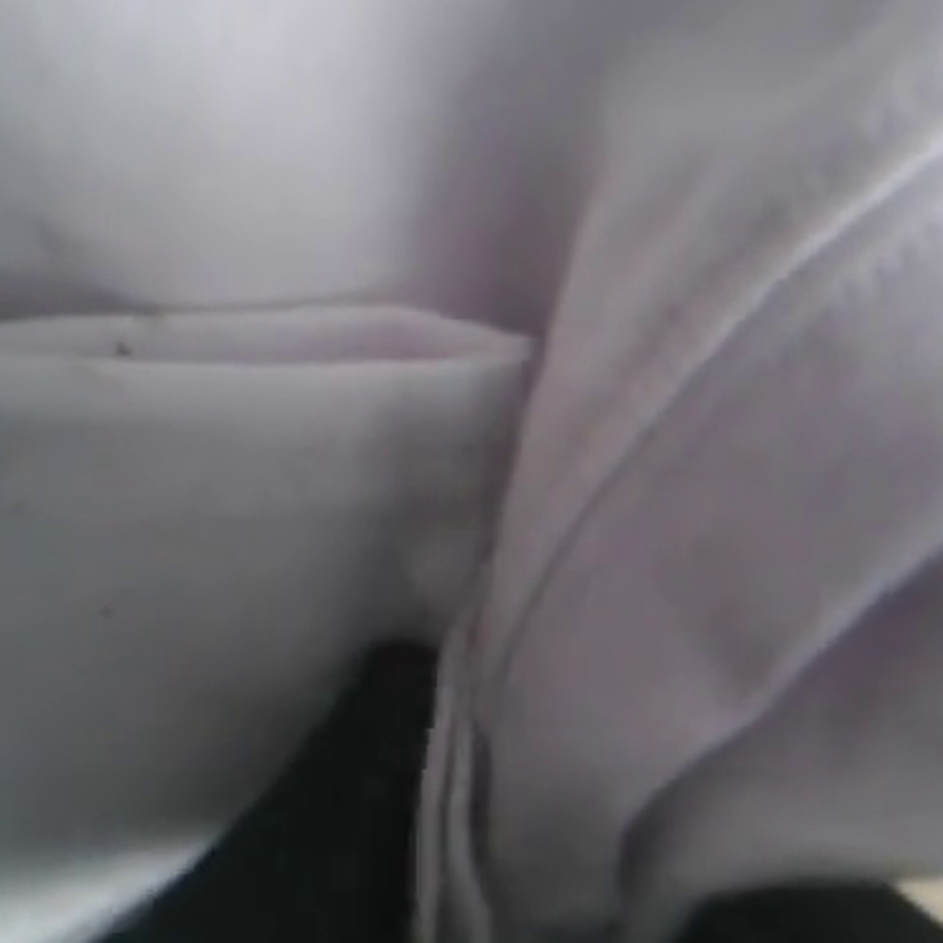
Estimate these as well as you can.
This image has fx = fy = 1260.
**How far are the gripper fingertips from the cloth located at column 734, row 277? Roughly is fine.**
5 cm.

